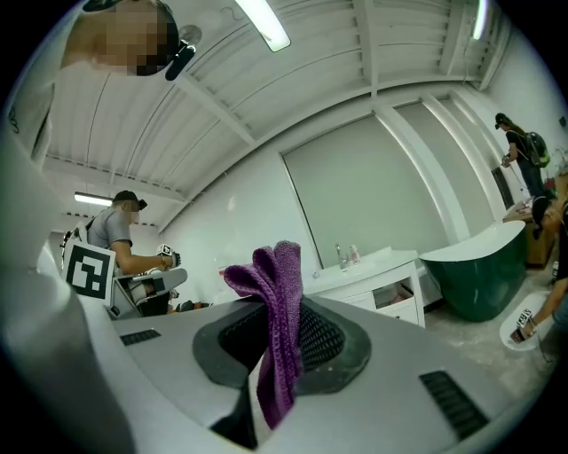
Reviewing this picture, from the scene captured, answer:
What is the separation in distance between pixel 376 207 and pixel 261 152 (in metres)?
1.787

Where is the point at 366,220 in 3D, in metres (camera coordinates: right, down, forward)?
(0.927, -0.079, 1.402)

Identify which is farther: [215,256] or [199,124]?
[215,256]

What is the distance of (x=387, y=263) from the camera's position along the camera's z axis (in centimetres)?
88.3

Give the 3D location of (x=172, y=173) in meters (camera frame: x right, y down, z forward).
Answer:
(-1.928, -0.926, 1.819)

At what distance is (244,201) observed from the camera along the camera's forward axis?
6.289ft

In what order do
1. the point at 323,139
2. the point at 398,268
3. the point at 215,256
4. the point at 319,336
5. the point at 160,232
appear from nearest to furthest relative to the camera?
the point at 319,336, the point at 398,268, the point at 323,139, the point at 215,256, the point at 160,232

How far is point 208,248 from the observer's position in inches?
84.63

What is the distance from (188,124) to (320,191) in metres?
1.934

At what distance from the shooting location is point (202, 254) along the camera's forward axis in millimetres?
2204

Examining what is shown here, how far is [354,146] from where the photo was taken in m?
1.518

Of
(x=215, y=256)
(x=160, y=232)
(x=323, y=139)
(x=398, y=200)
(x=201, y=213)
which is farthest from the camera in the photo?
(x=160, y=232)

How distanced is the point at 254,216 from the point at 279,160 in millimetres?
867

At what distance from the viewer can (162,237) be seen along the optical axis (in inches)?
123.13

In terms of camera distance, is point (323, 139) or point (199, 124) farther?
point (323, 139)

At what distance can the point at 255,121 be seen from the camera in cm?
155.5

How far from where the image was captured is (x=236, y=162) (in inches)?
82.29

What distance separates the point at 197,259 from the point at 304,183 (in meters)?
2.338

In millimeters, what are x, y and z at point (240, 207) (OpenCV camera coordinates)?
(-671, -302, 1939)

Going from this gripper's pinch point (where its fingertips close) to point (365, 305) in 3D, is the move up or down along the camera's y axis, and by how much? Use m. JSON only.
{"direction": "down", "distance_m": 0.483}

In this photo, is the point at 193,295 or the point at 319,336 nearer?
the point at 319,336

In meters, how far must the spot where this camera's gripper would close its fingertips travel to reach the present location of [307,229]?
1.506

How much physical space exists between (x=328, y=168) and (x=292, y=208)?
0.738 meters

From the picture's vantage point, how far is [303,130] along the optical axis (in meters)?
1.643

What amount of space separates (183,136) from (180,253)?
241.3 centimetres

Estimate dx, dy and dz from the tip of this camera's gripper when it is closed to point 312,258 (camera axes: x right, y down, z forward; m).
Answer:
(0.313, 0.292, 1.336)

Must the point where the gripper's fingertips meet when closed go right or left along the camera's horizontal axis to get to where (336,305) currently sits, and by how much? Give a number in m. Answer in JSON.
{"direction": "right", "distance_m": 0.042}
